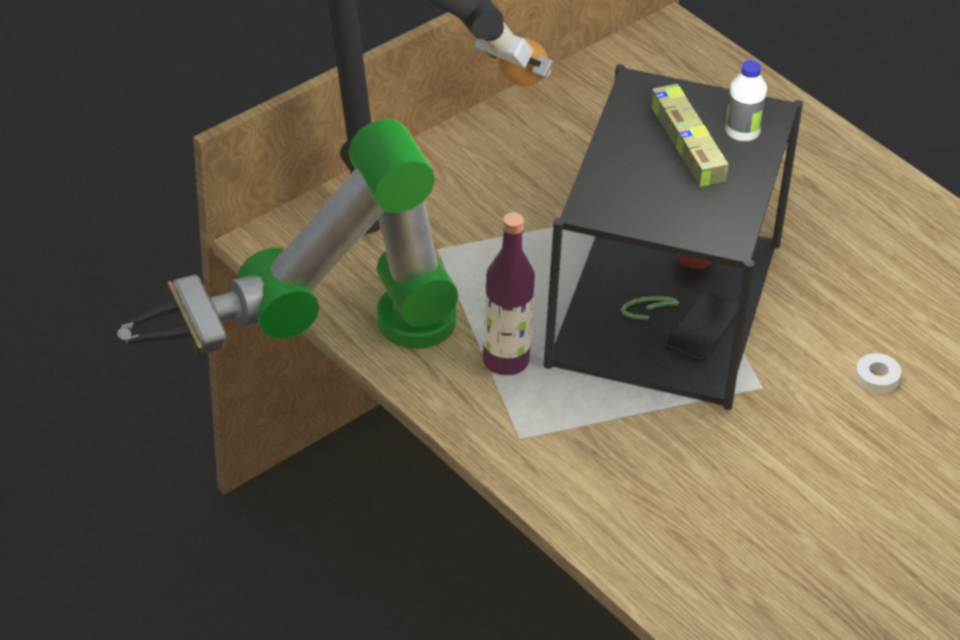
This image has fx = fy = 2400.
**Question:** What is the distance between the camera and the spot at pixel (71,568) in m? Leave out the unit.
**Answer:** 4.33

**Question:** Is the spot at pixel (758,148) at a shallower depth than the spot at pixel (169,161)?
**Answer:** Yes

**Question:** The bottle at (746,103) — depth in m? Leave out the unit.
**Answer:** 3.71

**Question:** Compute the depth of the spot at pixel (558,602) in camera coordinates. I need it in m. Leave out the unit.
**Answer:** 4.30

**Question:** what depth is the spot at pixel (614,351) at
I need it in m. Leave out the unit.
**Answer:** 3.84

